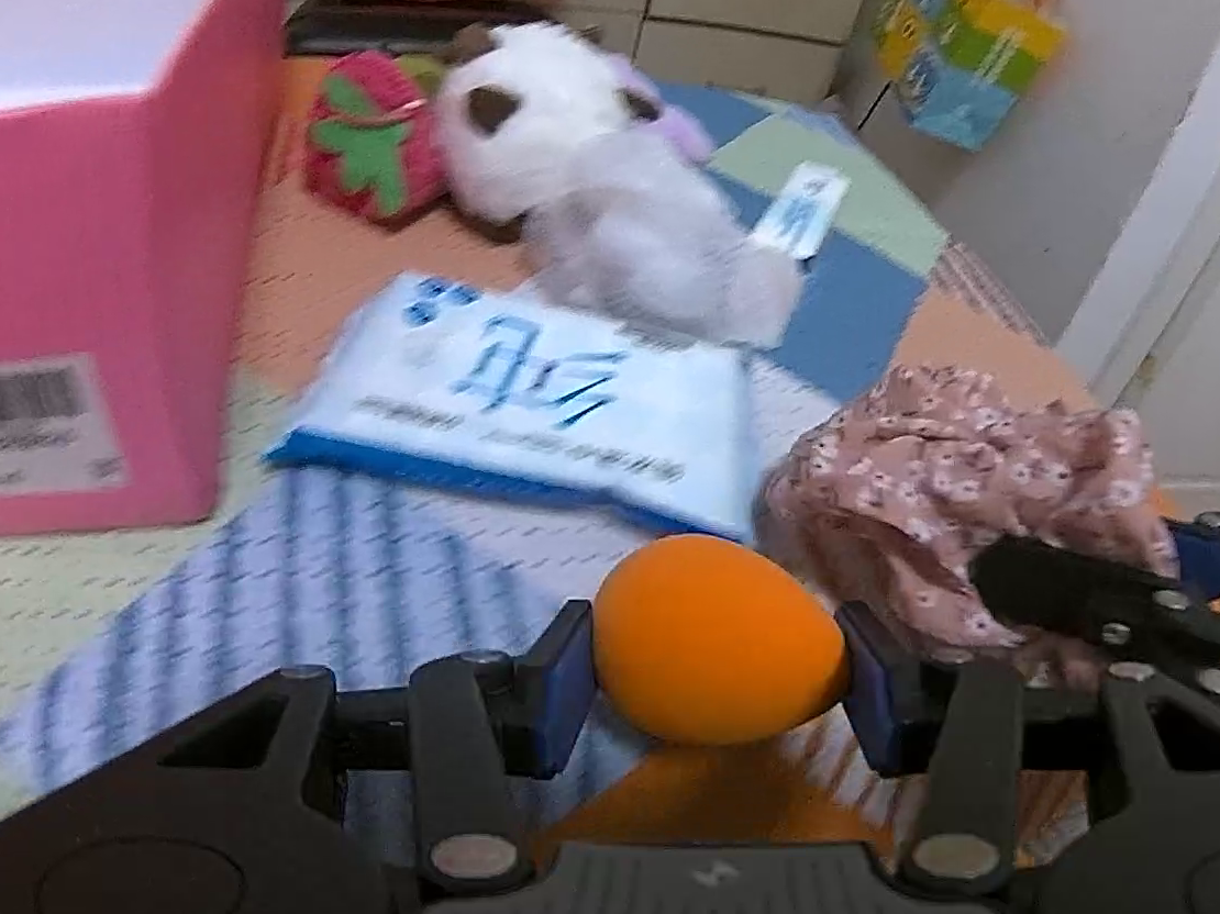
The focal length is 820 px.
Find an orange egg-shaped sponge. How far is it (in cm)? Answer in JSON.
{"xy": [714, 649], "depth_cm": 13.6}
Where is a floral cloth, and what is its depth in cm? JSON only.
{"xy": [886, 500], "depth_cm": 18.0}
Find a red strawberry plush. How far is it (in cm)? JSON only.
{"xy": [373, 158], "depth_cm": 26.7}
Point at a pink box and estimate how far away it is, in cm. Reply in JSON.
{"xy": [50, 263], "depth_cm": 11.3}
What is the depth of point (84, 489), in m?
0.151
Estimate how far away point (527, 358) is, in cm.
22.4
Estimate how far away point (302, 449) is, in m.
0.191
